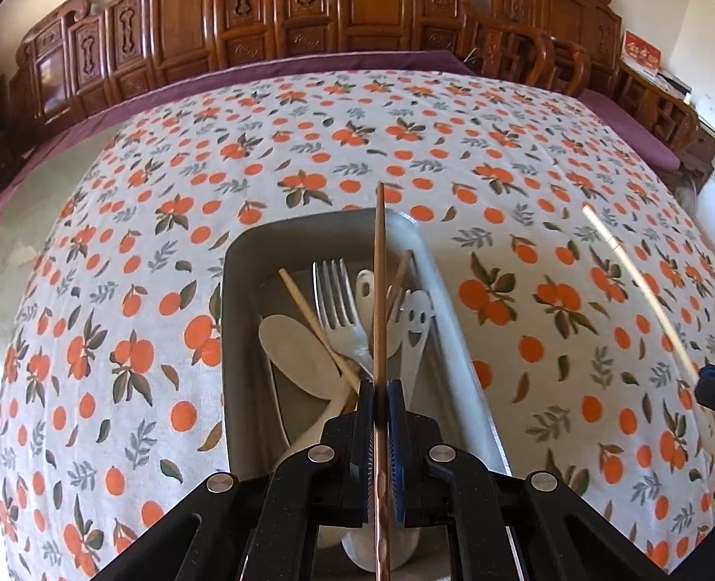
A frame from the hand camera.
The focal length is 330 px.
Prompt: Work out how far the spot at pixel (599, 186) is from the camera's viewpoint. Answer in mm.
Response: 337 mm

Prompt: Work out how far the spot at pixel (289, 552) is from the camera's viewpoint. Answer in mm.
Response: 46 mm

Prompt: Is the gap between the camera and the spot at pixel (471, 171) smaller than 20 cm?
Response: no

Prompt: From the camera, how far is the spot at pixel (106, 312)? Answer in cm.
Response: 23.0 cm

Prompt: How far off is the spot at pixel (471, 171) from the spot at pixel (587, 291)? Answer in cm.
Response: 17.8 cm

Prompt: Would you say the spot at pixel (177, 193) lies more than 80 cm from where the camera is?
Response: no

